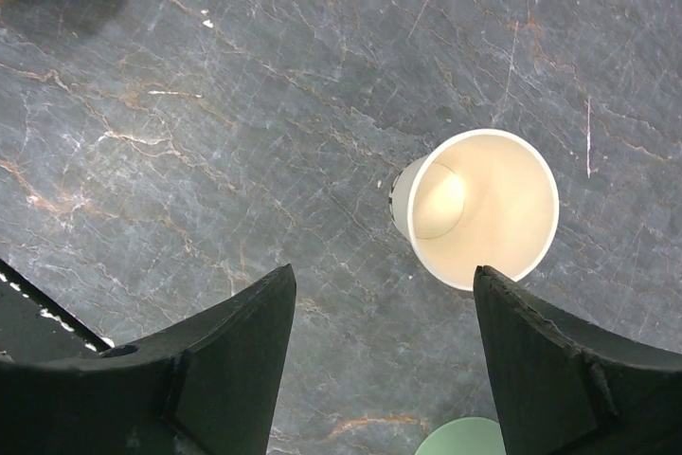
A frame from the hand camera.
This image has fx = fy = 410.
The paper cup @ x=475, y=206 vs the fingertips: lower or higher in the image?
Higher
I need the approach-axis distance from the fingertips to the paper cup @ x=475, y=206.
13.3 centimetres
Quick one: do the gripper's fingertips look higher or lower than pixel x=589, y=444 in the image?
Higher
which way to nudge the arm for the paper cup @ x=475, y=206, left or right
Right
